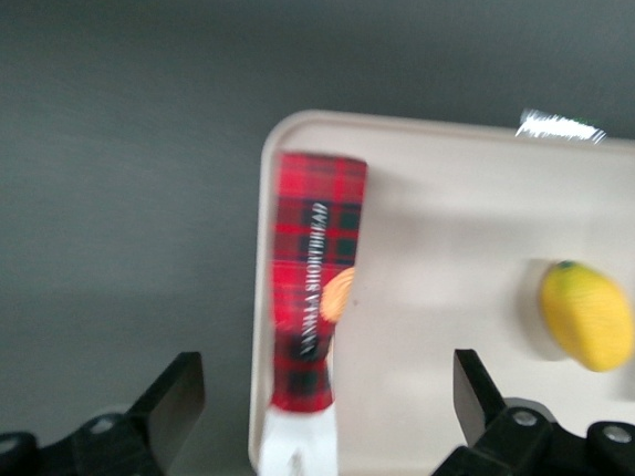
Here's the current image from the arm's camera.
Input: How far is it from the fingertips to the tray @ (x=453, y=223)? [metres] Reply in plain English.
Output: About 0.173 m from the tray @ (x=453, y=223).
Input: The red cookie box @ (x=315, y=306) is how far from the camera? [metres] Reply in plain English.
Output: Depth: 0.195 m.
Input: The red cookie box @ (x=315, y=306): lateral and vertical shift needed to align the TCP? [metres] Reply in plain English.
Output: Move the gripper 0.006 m to the left and 0.006 m up.
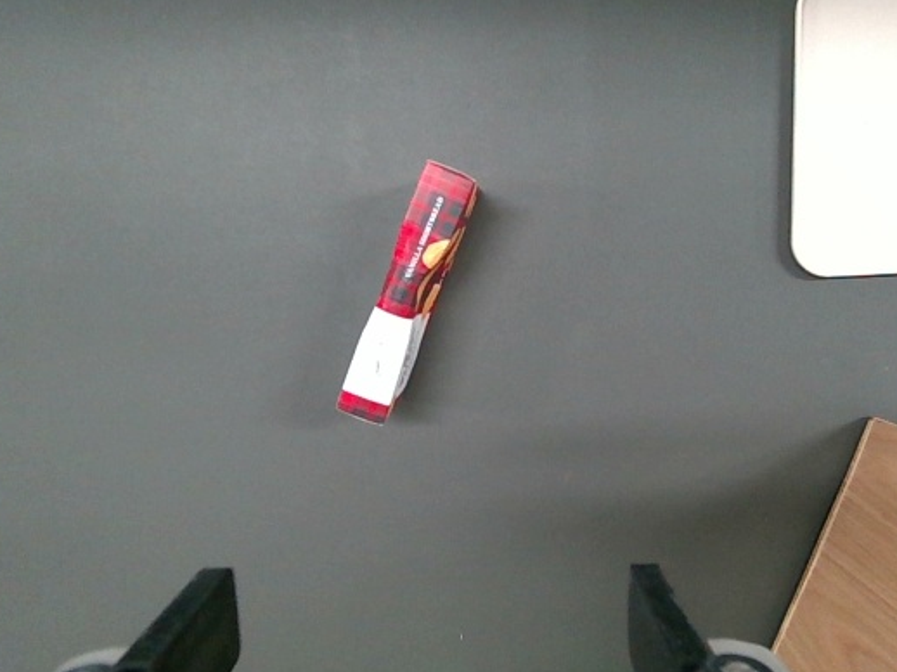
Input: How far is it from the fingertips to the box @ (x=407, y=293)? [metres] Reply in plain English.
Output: About 0.375 m from the box @ (x=407, y=293).
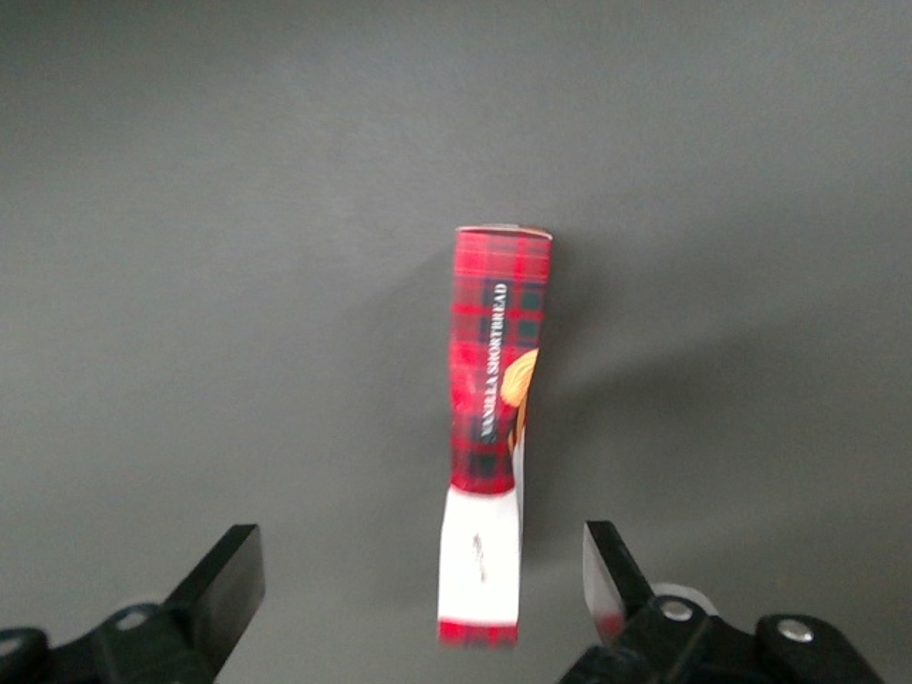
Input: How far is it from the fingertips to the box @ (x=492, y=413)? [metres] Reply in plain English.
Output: About 0.090 m from the box @ (x=492, y=413).
